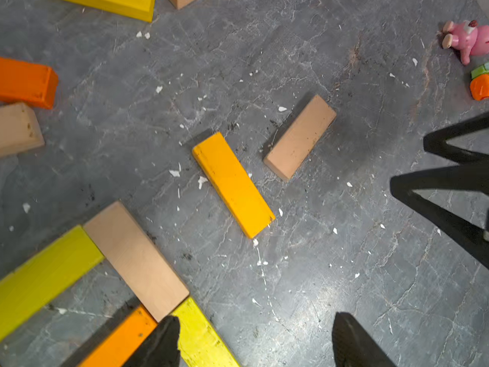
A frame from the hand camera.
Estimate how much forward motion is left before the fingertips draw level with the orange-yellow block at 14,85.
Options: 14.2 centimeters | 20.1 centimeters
14.2 centimeters
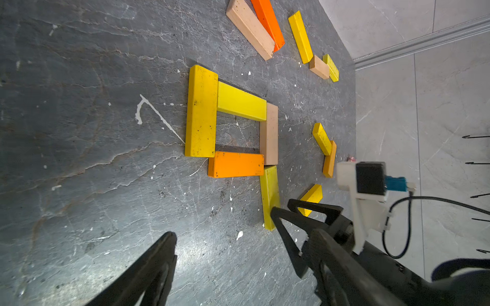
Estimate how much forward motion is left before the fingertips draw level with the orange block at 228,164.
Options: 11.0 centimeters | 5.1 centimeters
11.0 centimeters
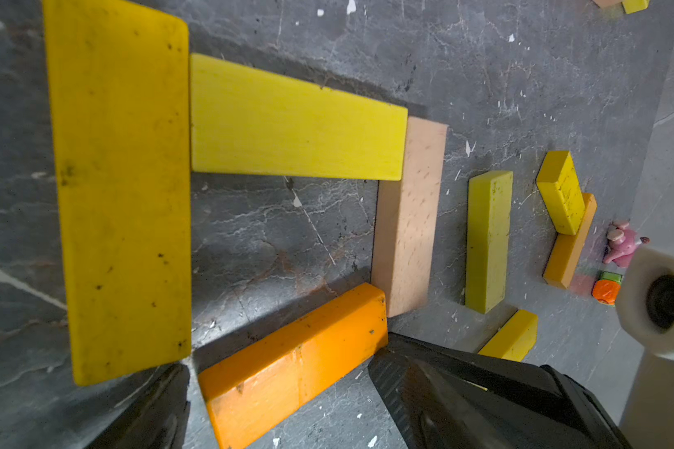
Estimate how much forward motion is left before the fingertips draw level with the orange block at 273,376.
0.5 centimeters.
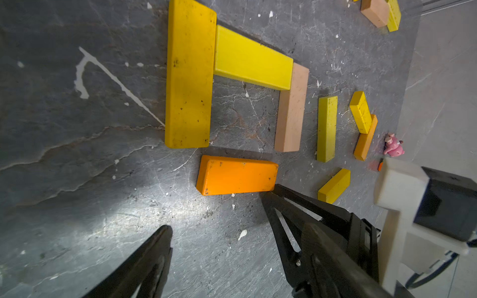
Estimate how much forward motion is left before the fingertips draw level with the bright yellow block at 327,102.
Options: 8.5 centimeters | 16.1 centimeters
16.1 centimeters
